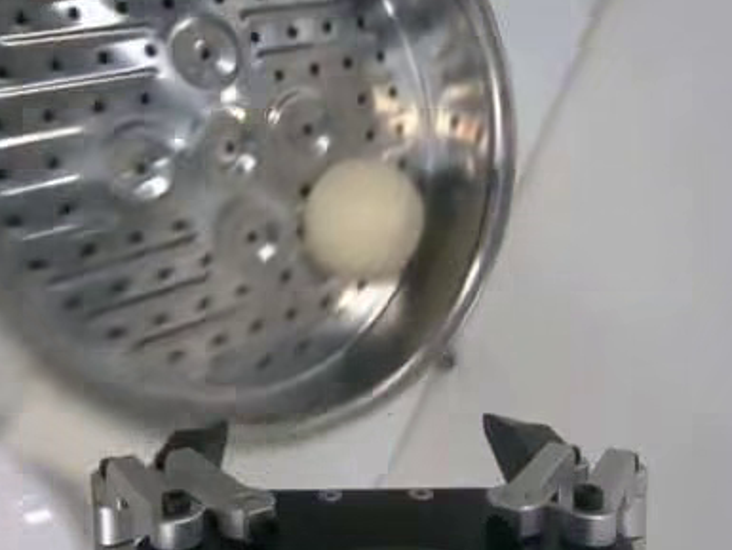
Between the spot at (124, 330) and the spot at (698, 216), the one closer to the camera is the spot at (124, 330).
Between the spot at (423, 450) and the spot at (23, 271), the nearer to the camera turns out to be the spot at (23, 271).
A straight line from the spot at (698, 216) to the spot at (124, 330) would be seventeen inches long.
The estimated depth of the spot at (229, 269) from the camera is fourteen inches.
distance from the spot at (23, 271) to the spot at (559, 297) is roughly seventeen inches
